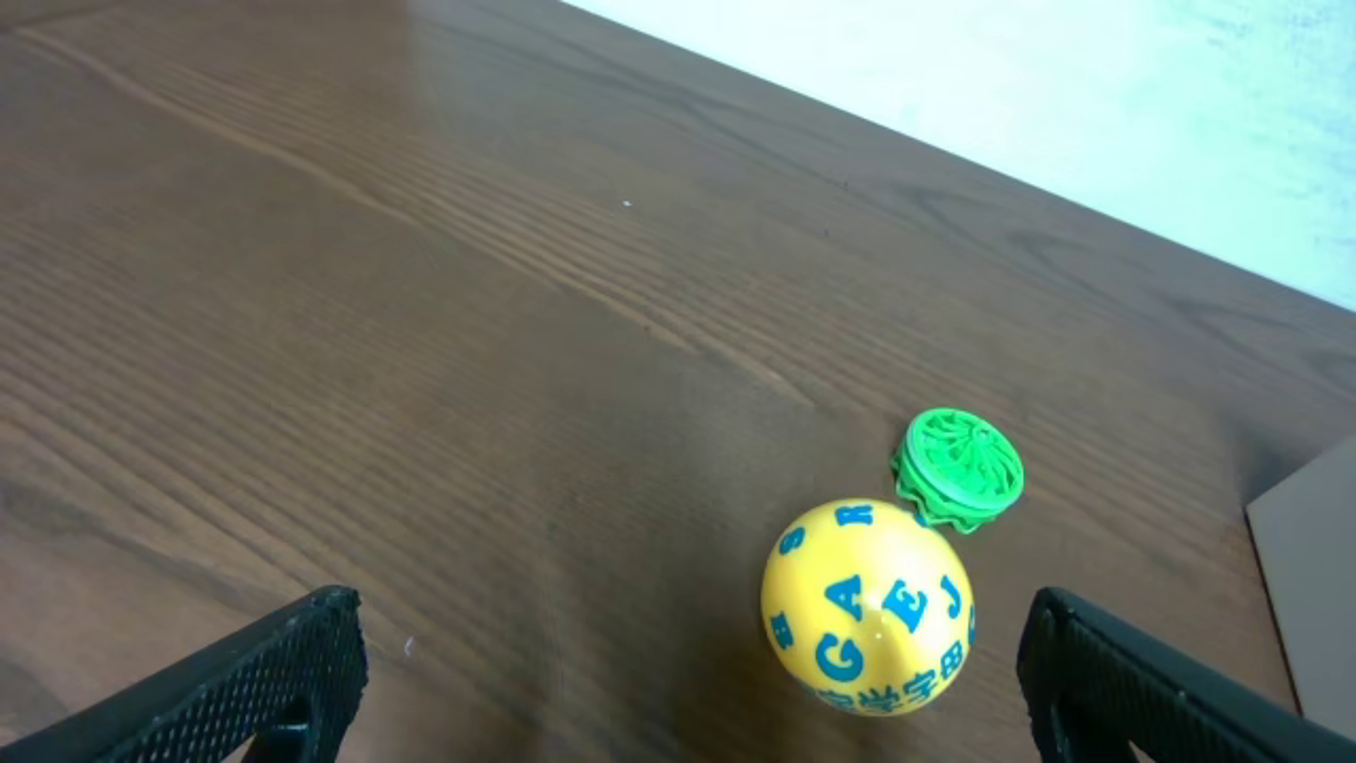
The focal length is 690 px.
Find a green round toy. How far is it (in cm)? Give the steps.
Pixel: (958, 463)
Edge pixels: (909, 425), (1000, 510)
Span in pixels = √((1000 - 909)² + (510 - 425)²) = 125 px
True span ≈ 4.9 cm
Distance from the camera = focal length × true span / span in pixels = 690 × 4.9 / 125 = 27.0 cm
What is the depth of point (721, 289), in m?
0.371
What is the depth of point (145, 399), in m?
0.253
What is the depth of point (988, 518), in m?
0.282
